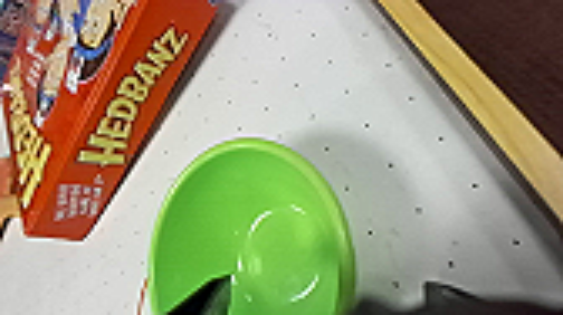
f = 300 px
From where the picture was taken, the surface at x=155, y=239 is about sixteen centimetres away.
The z-distance from the camera to the surface at x=122, y=266 is twenty-six centimetres.
The surface at x=249, y=75 appears at a camera distance of twenty-three centimetres.
Looking at the surface at x=511, y=172 and the surface at x=122, y=179, the camera sits closer to the surface at x=511, y=172.
The distance from the camera to the surface at x=219, y=145 is sixteen centimetres.
The depth of the surface at x=393, y=196 is fifteen centimetres.
Measured point to point, the surface at x=122, y=179 and the surface at x=249, y=75 are sixteen centimetres apart.
